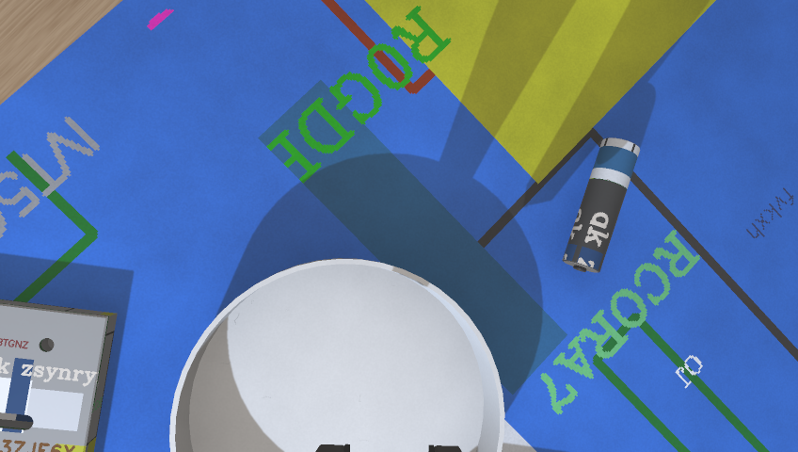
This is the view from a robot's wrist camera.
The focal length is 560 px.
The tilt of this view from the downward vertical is 9 deg.
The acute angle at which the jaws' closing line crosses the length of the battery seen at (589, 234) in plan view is 71 deg.
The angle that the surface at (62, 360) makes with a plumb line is 90 deg.
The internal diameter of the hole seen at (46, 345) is 0.005 m.
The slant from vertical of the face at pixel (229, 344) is 90 deg.
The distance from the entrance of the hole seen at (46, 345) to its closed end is 0.006 m.
